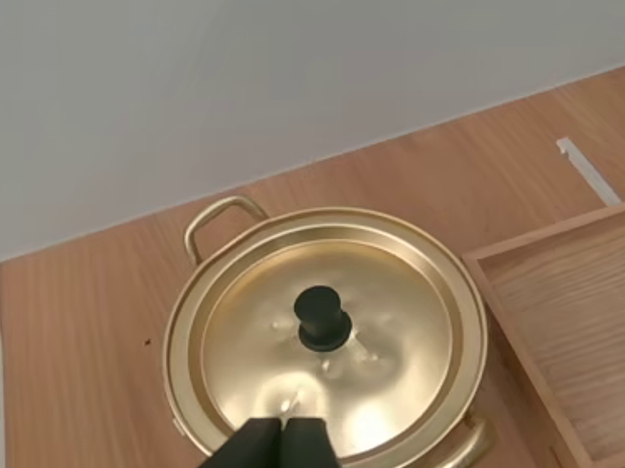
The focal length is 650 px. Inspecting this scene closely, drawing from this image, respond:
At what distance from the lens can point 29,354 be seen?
44.6cm

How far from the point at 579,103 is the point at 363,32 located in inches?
7.86

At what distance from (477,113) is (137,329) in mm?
318

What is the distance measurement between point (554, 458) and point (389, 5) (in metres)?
0.310

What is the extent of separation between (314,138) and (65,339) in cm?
23.4

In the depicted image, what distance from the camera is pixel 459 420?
305mm

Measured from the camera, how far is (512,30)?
1.610 feet

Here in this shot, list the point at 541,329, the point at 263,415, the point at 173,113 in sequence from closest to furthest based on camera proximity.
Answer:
the point at 263,415 < the point at 541,329 < the point at 173,113

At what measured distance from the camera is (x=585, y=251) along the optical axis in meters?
0.422

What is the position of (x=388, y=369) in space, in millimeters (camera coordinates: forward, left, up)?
(319, -38, -68)

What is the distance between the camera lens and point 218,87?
454 mm

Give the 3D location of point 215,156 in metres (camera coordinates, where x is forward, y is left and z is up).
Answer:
(0.496, 0.072, 0.057)

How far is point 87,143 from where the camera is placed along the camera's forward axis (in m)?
0.455

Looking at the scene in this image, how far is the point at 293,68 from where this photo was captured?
1.509 ft

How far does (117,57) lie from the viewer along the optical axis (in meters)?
0.418

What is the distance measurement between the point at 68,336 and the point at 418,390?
0.261m

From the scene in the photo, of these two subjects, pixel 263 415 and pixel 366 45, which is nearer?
pixel 263 415

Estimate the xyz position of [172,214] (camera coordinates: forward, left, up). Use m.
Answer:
(0.512, 0.108, 0.014)

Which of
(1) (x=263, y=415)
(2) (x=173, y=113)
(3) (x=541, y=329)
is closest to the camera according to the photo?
(1) (x=263, y=415)

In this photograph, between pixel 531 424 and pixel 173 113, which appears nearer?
pixel 531 424

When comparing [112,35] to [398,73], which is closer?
[112,35]

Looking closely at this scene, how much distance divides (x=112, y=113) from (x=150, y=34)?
0.207ft

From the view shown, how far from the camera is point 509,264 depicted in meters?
0.423
